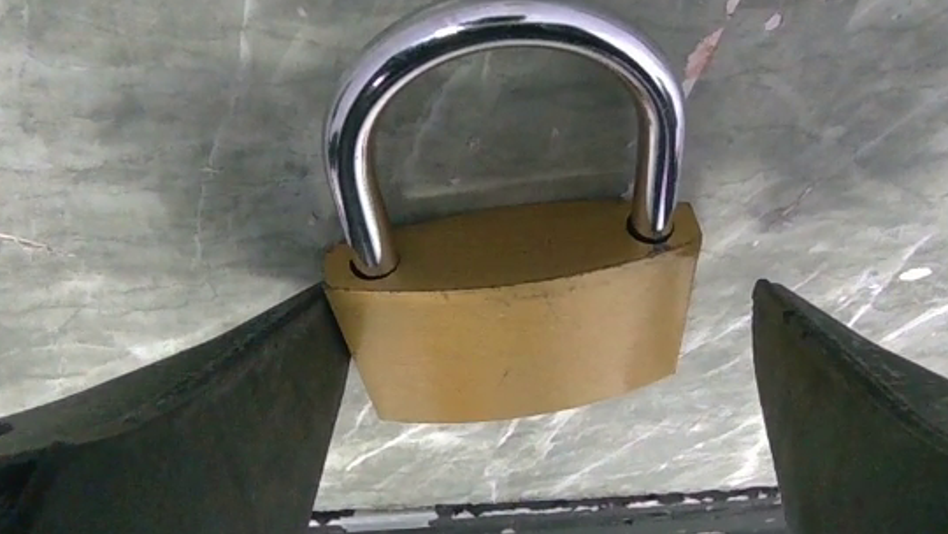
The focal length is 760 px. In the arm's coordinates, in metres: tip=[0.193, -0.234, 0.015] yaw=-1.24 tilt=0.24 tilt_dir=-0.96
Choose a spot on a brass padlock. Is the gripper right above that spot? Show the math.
Brass padlock: at (520, 322)
Going straight down, the gripper lands at: (551, 294)
Offset right in the image: about -0.008 m
Offset up in the image: about 0.010 m, ignoring height (the point only appears below the landing spot because of the viewpoint)
Image right, in the arm's axes = (cos(yaw), sin(yaw)) = (cos(-1.24), sin(-1.24)) = (0.325, -0.946)
Image up, in the arm's axes = (-sin(yaw), cos(yaw)) = (0.946, 0.325)
Move = offset right * image right + offset up * image up = -0.008 * (0.325, -0.946) + 0.010 * (0.946, 0.325) = (0.007, 0.011) m
New position = tip + move = (0.193, -0.234) + (0.007, 0.011) = (0.200, -0.223) m
Length of the move = sqrt(0.007^2 + 0.011^2) = 0.013 m
Lined up (within 0.02 m)? 0.013 < 0.02, so yes
